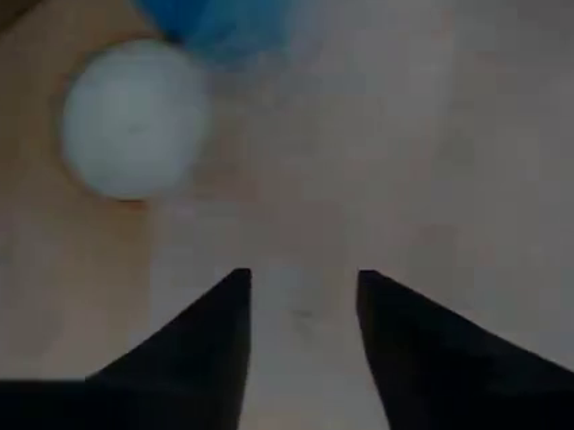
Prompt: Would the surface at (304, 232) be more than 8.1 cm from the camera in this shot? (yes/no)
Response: Yes

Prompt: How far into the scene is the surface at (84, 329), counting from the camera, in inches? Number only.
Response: 7.0

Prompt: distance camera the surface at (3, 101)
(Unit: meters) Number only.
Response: 0.182

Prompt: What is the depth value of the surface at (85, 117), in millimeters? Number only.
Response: 142

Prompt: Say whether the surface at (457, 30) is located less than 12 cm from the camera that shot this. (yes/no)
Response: No

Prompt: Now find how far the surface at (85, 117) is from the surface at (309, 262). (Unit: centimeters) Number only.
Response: 9.7

